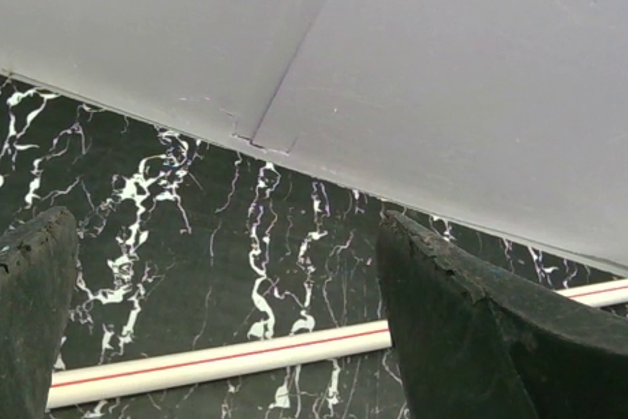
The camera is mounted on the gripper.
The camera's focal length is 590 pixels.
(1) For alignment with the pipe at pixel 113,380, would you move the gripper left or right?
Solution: That's left.
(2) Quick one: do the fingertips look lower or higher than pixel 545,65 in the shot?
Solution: In the shot, the fingertips appear lower than pixel 545,65.
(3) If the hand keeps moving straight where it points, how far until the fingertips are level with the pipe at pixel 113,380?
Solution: 72 mm.
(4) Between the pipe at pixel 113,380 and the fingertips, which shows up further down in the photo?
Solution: The pipe at pixel 113,380 is further down in the photo.
